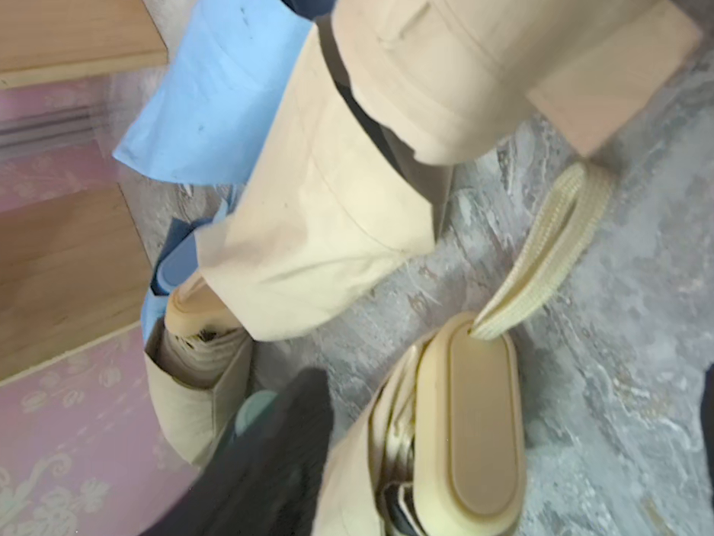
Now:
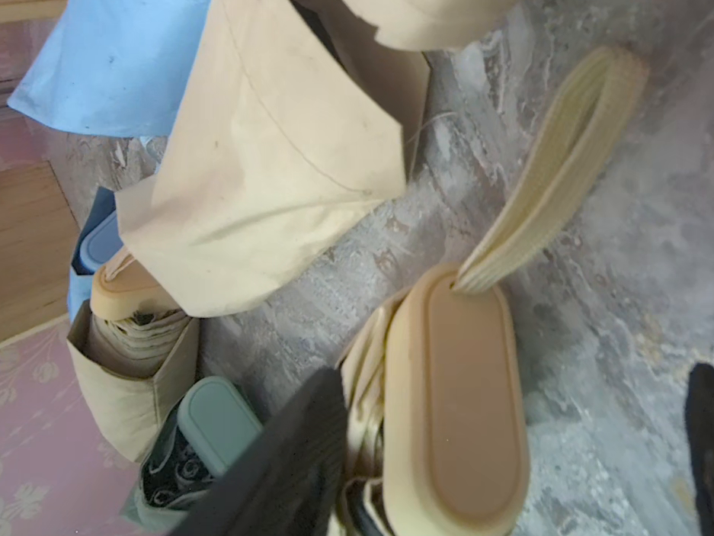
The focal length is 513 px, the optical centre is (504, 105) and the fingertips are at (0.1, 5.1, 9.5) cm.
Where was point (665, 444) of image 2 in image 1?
[636, 468]
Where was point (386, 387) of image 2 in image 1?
[417, 410]
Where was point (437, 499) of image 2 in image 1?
[454, 500]
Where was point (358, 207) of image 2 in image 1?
[396, 259]
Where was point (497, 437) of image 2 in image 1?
[501, 450]
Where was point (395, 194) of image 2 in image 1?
[426, 251]
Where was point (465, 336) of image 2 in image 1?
[479, 369]
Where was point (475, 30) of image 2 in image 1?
[485, 149]
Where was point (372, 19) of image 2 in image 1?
[411, 144]
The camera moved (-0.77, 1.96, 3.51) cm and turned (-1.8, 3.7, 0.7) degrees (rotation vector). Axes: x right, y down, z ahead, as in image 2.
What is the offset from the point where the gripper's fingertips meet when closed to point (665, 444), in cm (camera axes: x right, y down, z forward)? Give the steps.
In image 1: (636, 468)
Lens distortion: small
Corrected for the turn = (636, 468) rotated by (1.8, -3.7, -0.7) degrees = (603, 438)
Parallax in x = 603 - 665 = -62 px
Pixels from centre = 603 - 504 = 99 px
Depth = (focal length · move right - pixels from centre · move ahead) / parallax = (513 · (-0.77) - 99 · 3.51) / (-62) = (-395.01 - 347.49) / (-62) = -742.5 / (-62) = 12.0 cm
Right of the camera ≈ 3.8 cm
Down from the camera ≈ 7.4 cm
From the fingertips = (right, down, depth) - fingertips = (3.8, 7.4, 12.0) - (0.1, 5.1, 9.5) = (3.7, 2.3, 2.5) cm
Between the fingers? no
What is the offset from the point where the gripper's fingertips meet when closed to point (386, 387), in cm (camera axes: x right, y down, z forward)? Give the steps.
In image 1: (417, 410)
Lens distortion: small
Corrected for the turn = (417, 410) rotated by (1.8, -3.7, -0.7) degrees = (388, 394)
Parallax in y = 394 - 387 = 7 px, too small to triangulate
Depth by eye ≈ 11.8 cm
Right of the camera ≈ -2.7 cm
Down from the camera ≈ 6.1 cm
From the fingertips = (right, down, depth) - fingertips = (-2.7, 6.1, 11.8) - (0.1, 5.1, 9.5) = (-2.8, 1.0, 2.3) cm
Between the fingers? no
